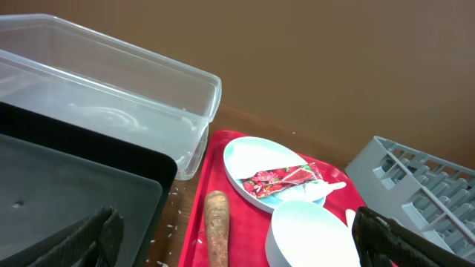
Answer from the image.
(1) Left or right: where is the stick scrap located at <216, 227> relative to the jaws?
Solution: Should be left.
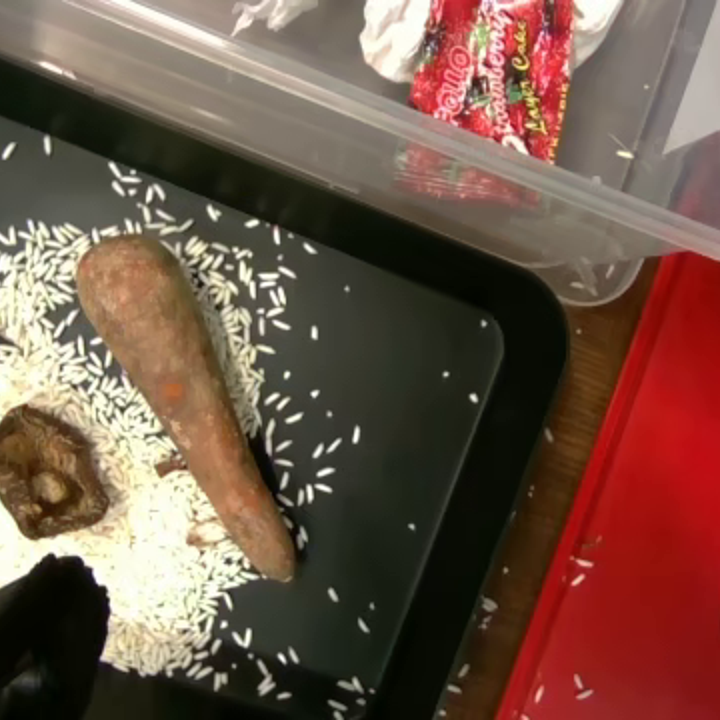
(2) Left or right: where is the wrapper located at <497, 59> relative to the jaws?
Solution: Should be right.
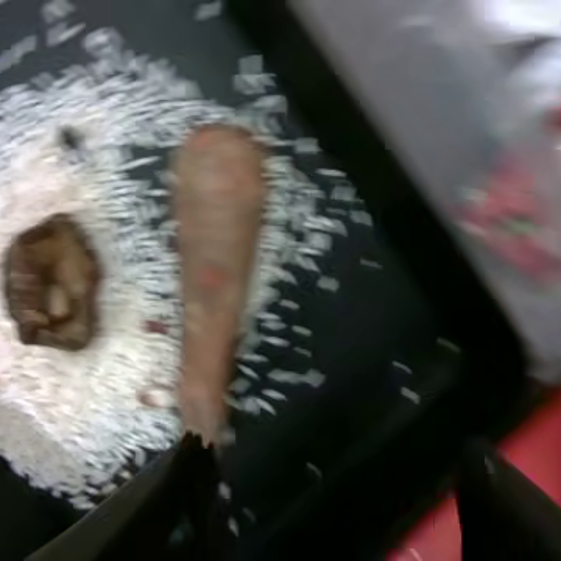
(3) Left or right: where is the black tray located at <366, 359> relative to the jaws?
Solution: Should be right.
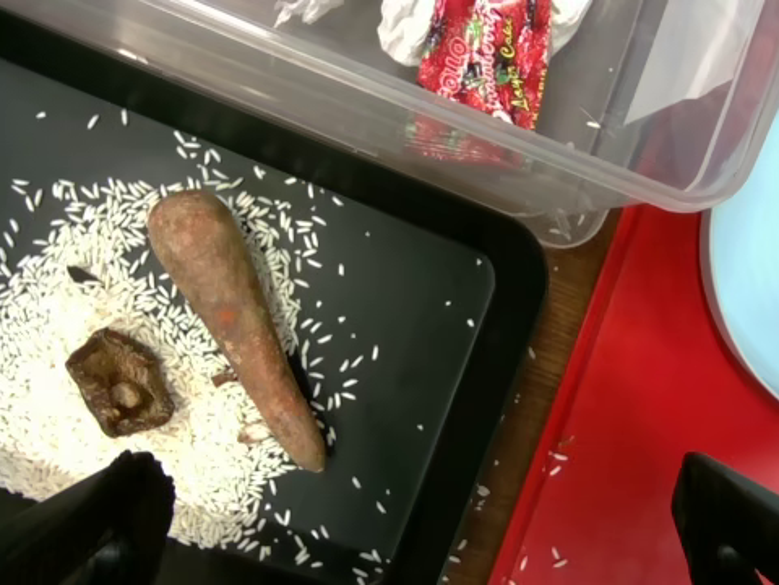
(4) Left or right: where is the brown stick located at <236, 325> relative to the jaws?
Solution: Should be left.
